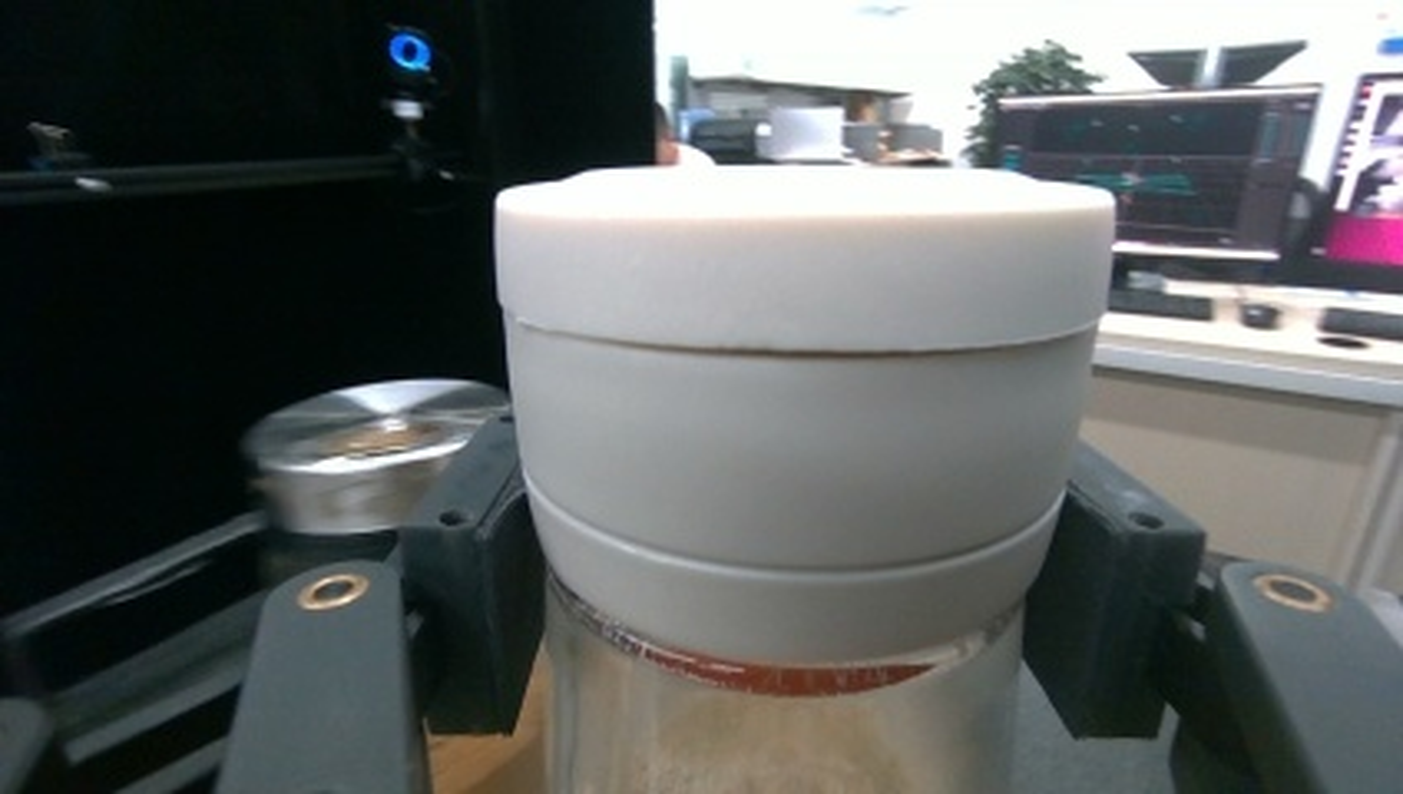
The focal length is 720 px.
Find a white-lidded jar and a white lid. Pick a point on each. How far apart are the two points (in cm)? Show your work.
White-lidded jar: pixel (802, 332), depth ≈ 5.6 cm
White lid: pixel (739, 256), depth ≈ 5.5 cm
Difference across the image ≈ 0.8 cm
Depth difference = 5.6 - 5.5 = 0.1 cm
Total distance = √(difference across the image² + depth difference²) = √(0.8² + 0.1²) = 0.8 cm
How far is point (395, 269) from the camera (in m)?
1.338
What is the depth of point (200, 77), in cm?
102.5
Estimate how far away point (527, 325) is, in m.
0.067
